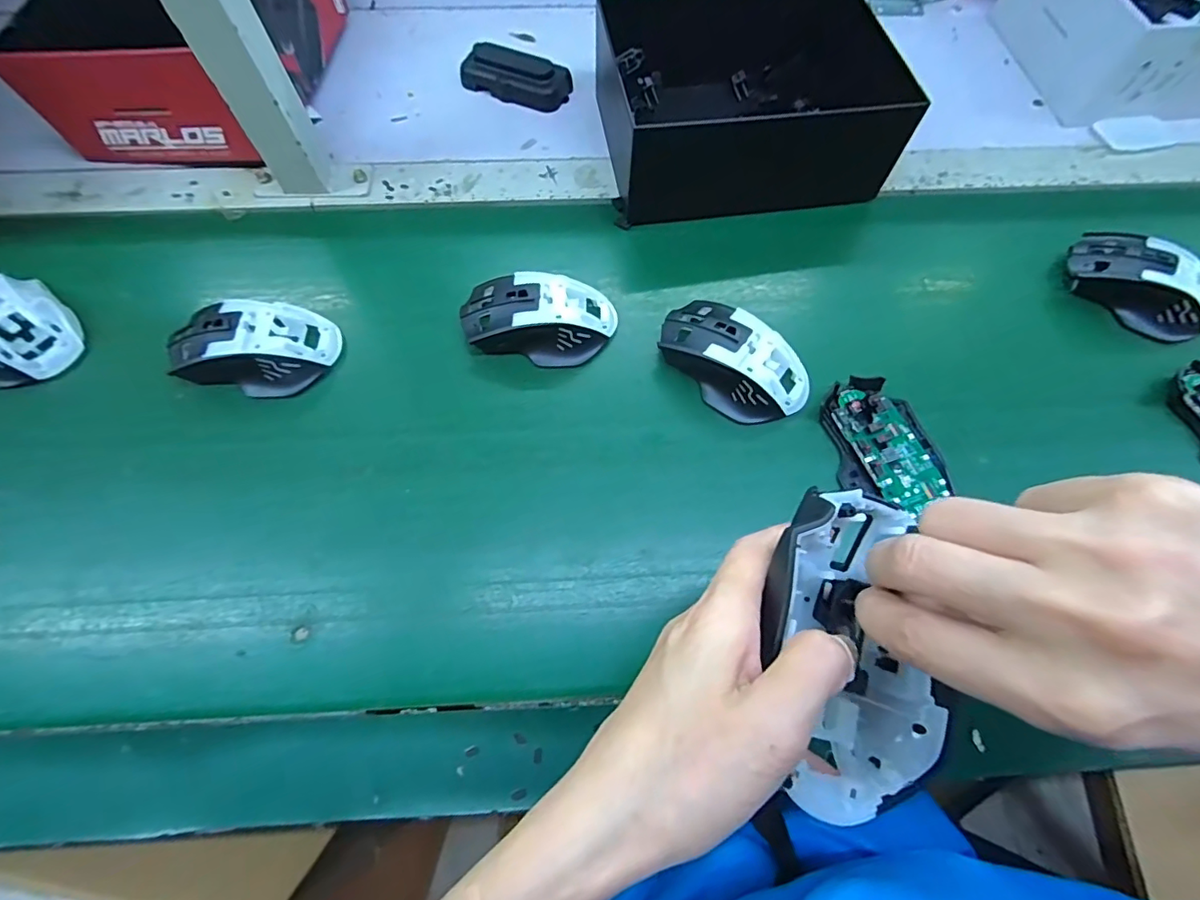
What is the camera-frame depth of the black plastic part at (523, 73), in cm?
51.3
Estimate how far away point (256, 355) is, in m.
0.363
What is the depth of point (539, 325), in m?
0.376
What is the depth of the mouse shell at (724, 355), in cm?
37.9
